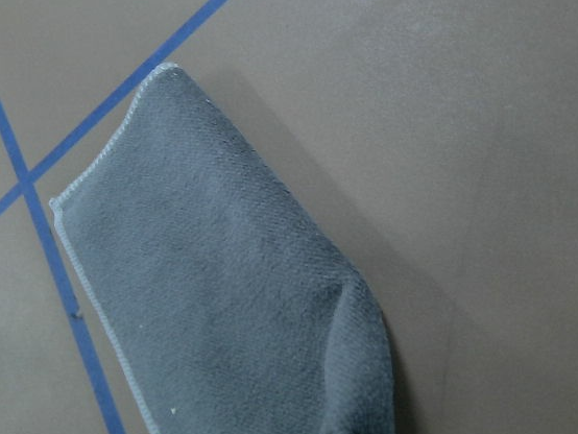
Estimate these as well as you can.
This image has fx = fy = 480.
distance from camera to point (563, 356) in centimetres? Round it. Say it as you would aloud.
Eighteen centimetres

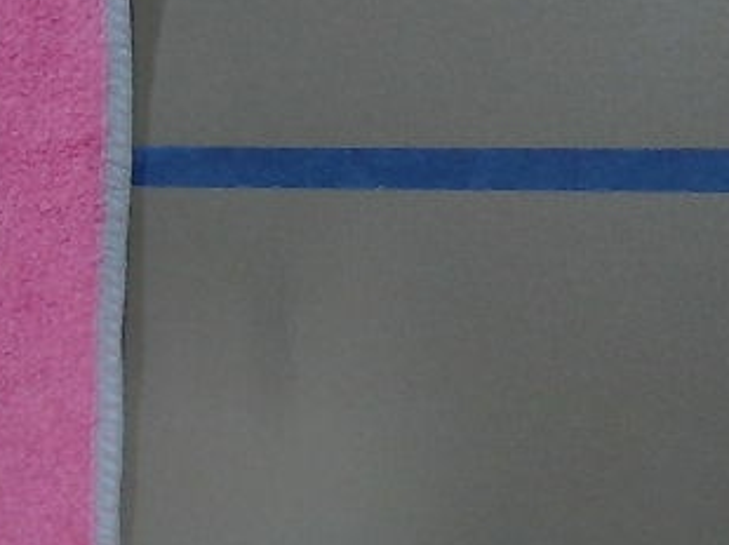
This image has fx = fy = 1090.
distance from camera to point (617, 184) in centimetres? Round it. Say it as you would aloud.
Twenty-four centimetres

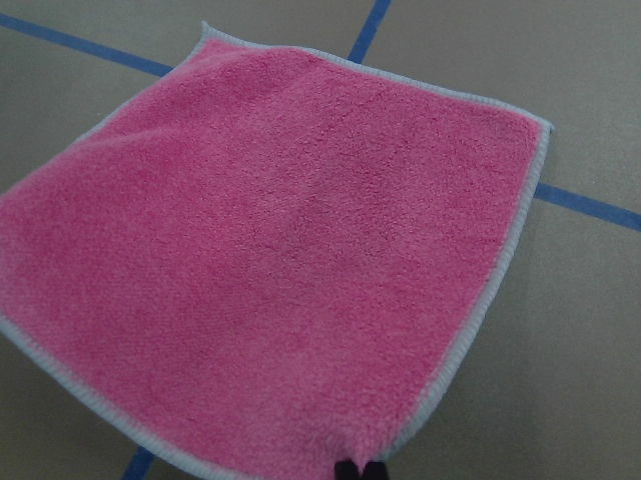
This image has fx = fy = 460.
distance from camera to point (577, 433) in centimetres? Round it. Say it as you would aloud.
Twenty-one centimetres

